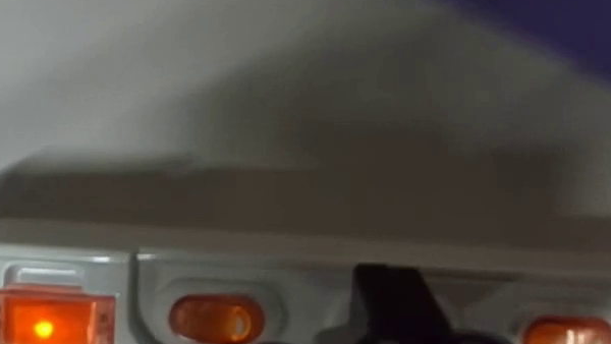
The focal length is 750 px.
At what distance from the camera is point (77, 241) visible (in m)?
0.17

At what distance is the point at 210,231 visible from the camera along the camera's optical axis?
20.1 centimetres

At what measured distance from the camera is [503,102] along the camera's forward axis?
0.21m

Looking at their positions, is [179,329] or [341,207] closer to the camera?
[179,329]

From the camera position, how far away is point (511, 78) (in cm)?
21.1

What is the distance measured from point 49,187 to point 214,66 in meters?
0.06

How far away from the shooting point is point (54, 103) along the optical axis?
201 millimetres

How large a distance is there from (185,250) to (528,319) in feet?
0.27

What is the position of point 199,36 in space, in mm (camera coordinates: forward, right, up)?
(202, -29, 36)

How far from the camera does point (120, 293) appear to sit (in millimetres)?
168

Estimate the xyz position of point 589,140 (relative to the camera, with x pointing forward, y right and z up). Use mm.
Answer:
(214, 78, 8)

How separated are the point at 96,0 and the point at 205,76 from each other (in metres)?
0.04

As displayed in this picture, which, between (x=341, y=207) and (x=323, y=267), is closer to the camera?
(x=323, y=267)

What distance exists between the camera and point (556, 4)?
209mm

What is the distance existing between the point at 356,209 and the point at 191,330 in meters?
0.06

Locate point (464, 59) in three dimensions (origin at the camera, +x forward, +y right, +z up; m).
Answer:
(0.209, 0.043, 0.030)

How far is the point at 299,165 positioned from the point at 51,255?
73mm

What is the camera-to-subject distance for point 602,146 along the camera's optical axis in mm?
215

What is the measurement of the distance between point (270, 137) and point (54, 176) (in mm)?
60

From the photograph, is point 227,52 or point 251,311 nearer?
point 251,311

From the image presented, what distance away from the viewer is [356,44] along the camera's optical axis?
0.677 feet
